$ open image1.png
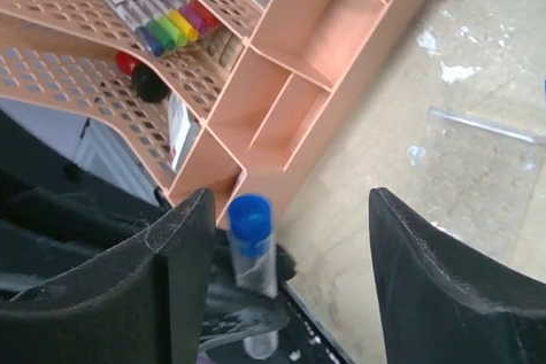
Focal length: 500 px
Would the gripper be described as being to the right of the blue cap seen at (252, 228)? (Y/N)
Y
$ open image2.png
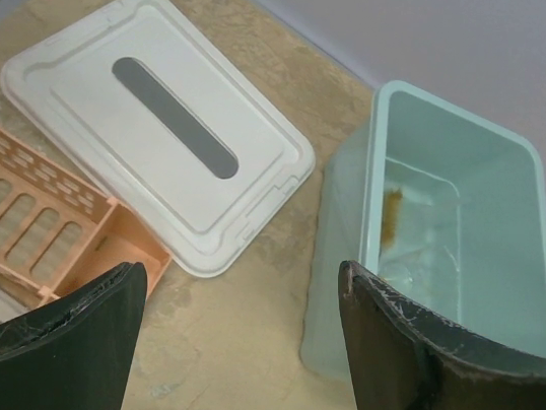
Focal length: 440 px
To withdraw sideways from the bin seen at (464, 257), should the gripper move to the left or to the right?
left
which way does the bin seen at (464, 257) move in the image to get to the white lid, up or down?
up
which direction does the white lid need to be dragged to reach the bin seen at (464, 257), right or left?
right
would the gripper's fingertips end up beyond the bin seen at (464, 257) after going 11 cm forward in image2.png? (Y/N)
N
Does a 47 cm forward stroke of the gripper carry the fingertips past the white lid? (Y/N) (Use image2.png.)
Y
